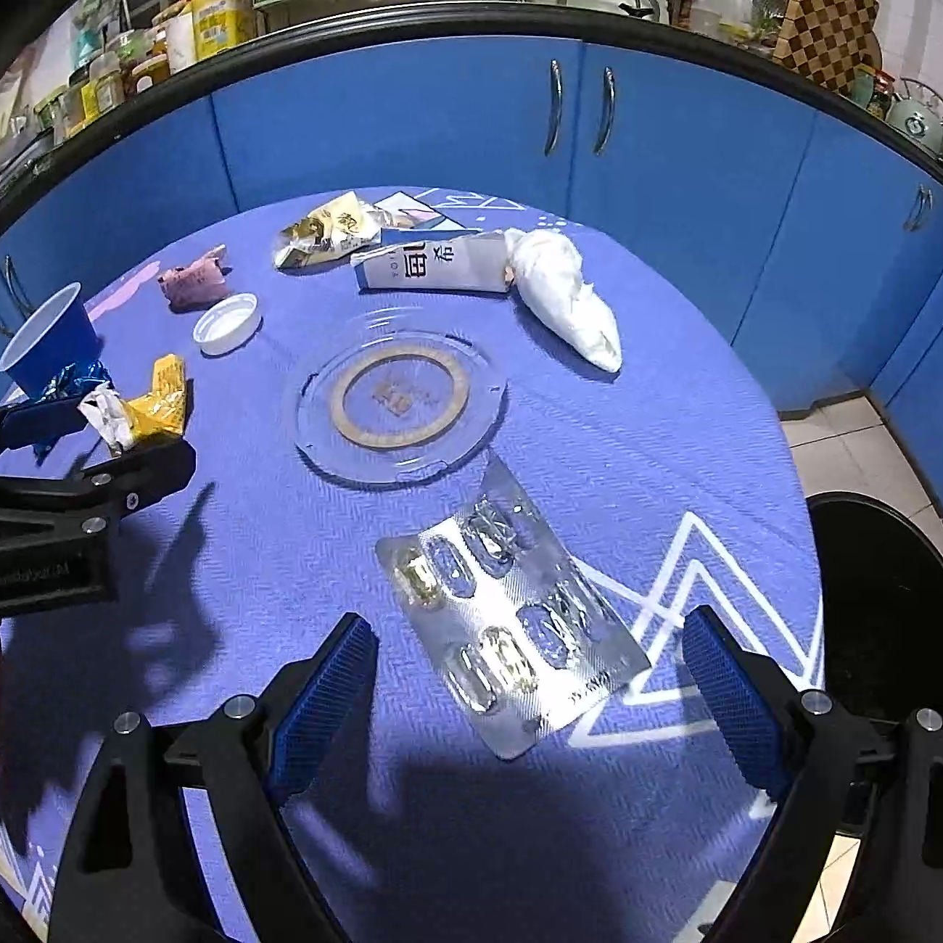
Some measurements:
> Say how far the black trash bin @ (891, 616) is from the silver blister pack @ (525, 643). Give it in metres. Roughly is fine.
0.33 m
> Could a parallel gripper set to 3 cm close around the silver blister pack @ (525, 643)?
nope
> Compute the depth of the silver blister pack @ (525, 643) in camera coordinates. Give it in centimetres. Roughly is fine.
12 cm, roughly.
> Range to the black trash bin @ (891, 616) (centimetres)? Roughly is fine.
Approximately 25 cm.
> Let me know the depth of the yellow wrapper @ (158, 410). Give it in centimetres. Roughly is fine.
About 14 cm.
